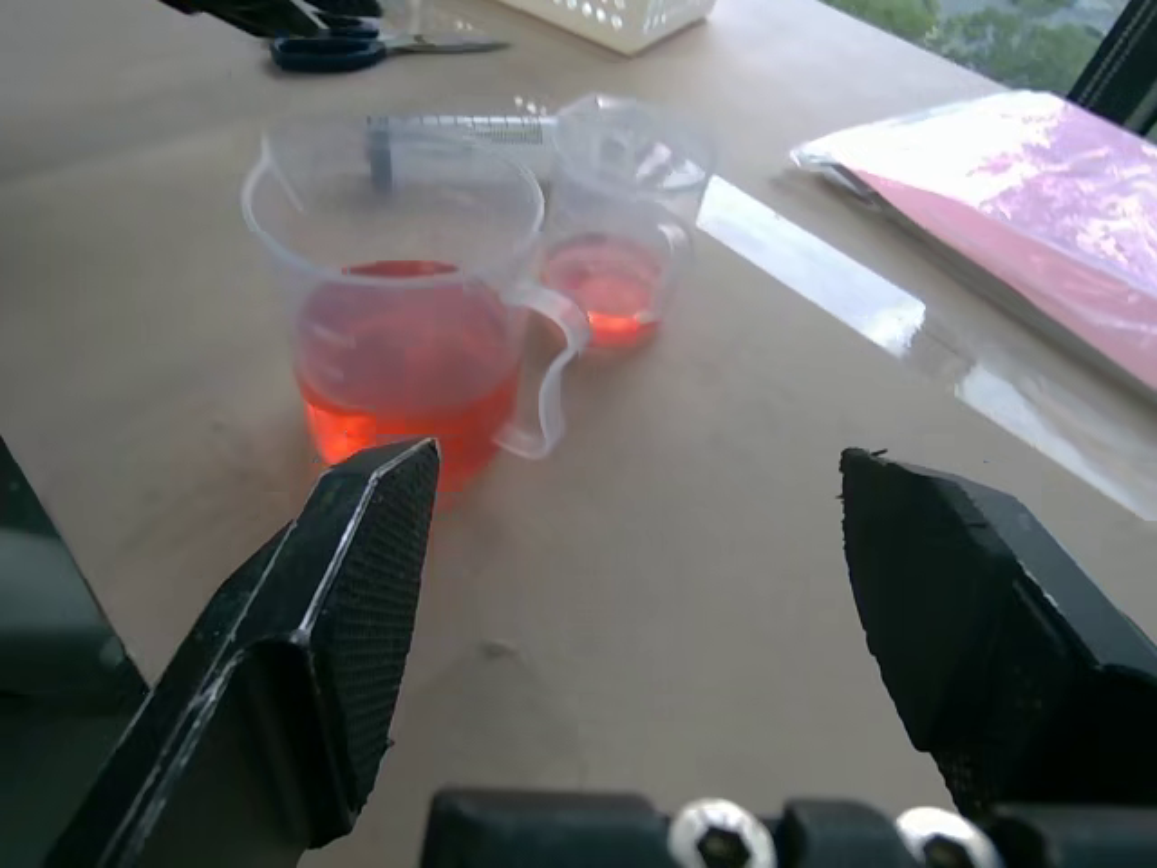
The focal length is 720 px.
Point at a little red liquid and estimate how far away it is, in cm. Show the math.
Position in the image: (592, 266)
Endpoints: (575, 237), (650, 334)
Apparent size = sqrt((650 - 575)**2 + (334 - 237)**2) = 123 px
True size ~ 5.8 cm
Distance from the camera = focal length * true size / apparent size = 720 * 5.8 / 123 = 34.0 cm
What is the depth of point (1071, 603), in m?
0.063
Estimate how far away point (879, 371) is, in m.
0.341
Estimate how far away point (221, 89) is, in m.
0.442
